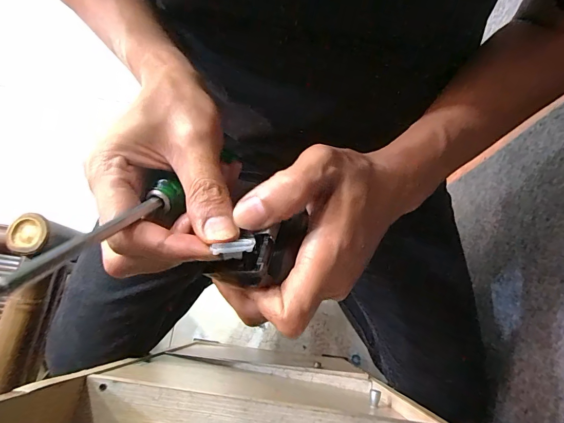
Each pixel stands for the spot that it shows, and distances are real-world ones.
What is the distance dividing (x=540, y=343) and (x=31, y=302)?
732 mm

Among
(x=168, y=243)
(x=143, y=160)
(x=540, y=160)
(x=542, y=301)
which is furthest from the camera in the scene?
(x=540, y=160)

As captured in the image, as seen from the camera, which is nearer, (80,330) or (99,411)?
(99,411)

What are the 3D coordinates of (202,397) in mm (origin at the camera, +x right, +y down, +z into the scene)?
(-83, 193, 370)

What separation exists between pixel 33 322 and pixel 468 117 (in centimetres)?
67.0

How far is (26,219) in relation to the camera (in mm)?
575

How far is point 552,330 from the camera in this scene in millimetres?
432

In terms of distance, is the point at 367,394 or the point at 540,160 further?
the point at 367,394

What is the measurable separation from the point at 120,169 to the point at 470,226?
2.070 feet

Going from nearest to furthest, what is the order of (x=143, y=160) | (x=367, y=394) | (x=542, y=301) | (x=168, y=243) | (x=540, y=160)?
1. (x=168, y=243)
2. (x=143, y=160)
3. (x=542, y=301)
4. (x=540, y=160)
5. (x=367, y=394)

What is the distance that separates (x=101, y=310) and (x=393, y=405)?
0.425 m

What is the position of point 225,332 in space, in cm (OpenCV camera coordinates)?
(-15.4, 32.7, 96.7)

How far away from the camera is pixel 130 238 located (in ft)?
0.564

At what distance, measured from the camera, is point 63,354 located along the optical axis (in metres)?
0.475

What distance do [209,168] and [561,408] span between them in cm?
48.2

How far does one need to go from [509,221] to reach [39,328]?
2.521 feet

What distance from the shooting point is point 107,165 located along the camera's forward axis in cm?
18.4

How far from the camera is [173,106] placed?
0.669 ft

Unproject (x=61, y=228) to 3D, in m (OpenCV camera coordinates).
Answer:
(-0.370, 0.028, 0.599)

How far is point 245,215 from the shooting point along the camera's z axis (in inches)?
7.21

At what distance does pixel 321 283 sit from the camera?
18.2 centimetres

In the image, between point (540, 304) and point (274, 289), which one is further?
point (540, 304)

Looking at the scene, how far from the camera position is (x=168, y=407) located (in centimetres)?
36.6
